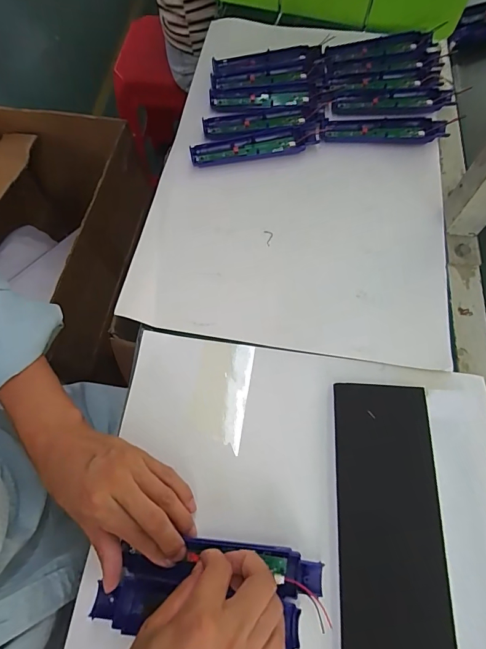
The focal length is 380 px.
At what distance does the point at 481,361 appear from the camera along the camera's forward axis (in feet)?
1.354

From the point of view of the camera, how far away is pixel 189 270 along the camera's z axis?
443 millimetres

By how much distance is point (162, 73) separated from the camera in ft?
3.278

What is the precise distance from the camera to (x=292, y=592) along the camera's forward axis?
1.033ft

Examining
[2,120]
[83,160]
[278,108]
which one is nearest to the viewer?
[278,108]

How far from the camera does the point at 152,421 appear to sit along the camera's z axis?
380mm

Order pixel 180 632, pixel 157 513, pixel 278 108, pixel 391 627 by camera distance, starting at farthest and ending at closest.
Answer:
pixel 278 108
pixel 391 627
pixel 157 513
pixel 180 632

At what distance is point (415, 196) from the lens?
1.578ft

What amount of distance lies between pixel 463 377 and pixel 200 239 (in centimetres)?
33.4

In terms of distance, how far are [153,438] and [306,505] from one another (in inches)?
6.25

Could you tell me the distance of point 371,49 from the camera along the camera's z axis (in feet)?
1.969

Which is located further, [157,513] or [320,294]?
[320,294]

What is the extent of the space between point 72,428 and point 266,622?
226 millimetres

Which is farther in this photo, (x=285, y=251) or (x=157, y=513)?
(x=285, y=251)

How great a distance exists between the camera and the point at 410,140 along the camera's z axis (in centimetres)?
52.3

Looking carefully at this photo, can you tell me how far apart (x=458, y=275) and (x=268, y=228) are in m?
0.237

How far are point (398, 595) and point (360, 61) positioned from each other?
730 mm

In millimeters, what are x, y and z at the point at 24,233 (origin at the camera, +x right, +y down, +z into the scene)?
(-573, -240, 986)

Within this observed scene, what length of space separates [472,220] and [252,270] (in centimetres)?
27.3

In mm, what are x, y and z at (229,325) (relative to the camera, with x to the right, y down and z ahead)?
(-15, 1, 418)

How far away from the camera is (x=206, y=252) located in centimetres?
45.2

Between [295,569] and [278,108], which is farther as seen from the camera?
[278,108]

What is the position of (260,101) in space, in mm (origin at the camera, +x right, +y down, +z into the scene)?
(26, -325, 548)
